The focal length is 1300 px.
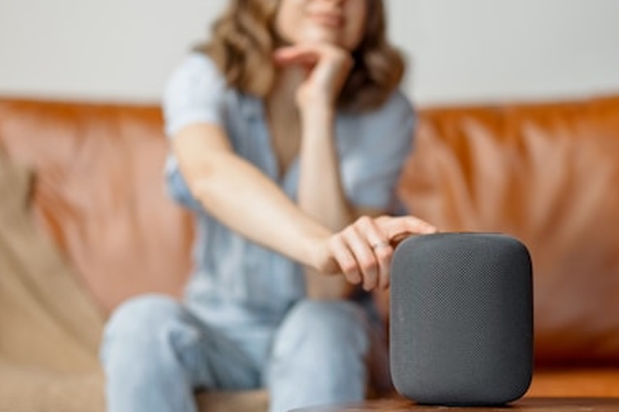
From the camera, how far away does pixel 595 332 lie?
1803mm

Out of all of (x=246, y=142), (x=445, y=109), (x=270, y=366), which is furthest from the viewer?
(x=445, y=109)

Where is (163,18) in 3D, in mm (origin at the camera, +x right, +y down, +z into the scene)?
(-305, -391, 2726)

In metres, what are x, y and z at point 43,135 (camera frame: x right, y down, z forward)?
(-0.41, -0.11, 2.00)

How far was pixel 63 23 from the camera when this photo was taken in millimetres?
2745

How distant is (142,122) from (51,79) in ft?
2.56

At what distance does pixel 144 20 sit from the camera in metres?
2.73

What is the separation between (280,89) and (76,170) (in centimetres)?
41

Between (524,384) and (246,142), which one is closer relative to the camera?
(524,384)

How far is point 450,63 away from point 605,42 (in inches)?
12.4

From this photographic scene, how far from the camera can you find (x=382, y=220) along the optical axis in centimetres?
102

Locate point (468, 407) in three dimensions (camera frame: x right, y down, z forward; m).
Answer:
(0.11, 0.14, 0.92)

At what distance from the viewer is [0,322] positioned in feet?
5.95

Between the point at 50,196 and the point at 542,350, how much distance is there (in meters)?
0.77

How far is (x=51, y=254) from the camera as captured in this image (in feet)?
6.21

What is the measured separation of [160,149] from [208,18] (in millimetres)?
799

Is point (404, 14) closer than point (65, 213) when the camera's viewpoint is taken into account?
No

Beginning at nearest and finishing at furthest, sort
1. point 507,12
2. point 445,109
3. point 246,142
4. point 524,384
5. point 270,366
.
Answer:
point 524,384 < point 270,366 < point 246,142 < point 445,109 < point 507,12

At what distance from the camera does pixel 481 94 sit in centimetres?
265

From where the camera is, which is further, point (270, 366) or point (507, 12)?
point (507, 12)

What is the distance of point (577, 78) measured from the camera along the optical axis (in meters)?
2.64

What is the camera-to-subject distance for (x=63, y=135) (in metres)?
2.01

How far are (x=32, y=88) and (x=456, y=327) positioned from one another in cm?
198
